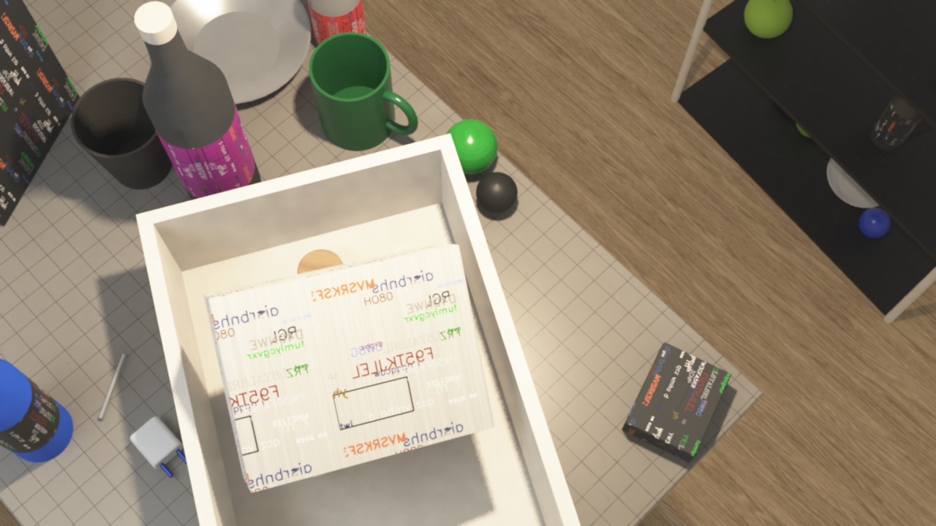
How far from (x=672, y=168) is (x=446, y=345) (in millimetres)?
1364

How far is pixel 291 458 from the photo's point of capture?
925 millimetres

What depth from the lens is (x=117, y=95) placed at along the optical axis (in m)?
1.14

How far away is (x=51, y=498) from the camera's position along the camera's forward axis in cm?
105.8

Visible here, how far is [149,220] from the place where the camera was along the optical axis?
1.04 meters

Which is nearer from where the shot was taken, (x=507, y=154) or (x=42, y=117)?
(x=42, y=117)

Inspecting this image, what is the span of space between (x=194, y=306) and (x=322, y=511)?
244mm

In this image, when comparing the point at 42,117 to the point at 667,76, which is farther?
the point at 667,76

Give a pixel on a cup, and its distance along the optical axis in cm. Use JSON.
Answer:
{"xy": [120, 131], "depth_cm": 118.1}

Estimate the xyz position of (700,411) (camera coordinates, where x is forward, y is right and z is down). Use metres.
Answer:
(1.066, 0.218, 0.140)

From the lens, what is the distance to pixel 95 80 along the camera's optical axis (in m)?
1.23

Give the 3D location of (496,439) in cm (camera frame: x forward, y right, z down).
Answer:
(108.0, 2.7, 16.8)

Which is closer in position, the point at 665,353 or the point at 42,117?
the point at 665,353

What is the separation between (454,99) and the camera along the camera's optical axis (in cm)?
228.7

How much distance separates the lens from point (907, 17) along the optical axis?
1.75 metres

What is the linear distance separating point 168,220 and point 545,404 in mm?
396

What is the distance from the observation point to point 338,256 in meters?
1.11

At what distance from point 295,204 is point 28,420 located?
12.09 inches

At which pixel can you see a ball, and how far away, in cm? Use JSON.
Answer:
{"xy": [496, 192], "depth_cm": 113.9}
